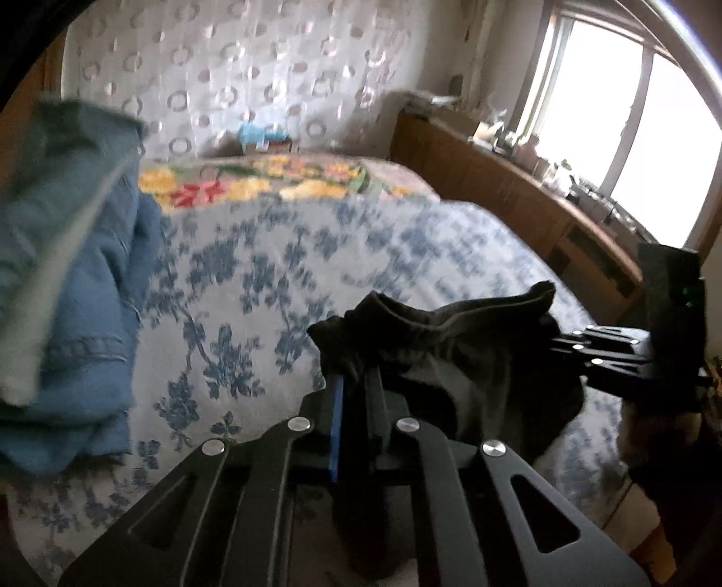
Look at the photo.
Prompt: Find the distance between the blue-flowered bedspread at 280,289 and the camera. Reply in plain English. Don't guess: give "n/a" if it isn't shown.
Response: That's 8.9 inches.

